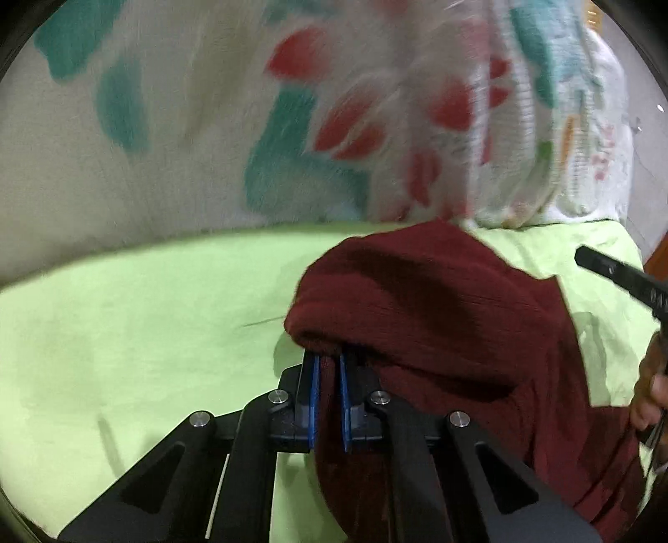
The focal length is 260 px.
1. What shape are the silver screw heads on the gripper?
The silver screw heads are round.
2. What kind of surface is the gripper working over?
A bed-like surface covered in fabric
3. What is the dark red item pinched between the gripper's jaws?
It is a piece of soft cloth, possibly a garment.
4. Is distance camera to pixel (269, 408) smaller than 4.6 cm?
no
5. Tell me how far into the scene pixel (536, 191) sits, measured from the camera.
Roughly 21 cm from the viewpoint.
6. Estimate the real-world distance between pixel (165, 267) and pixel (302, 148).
It comes to 11 cm.
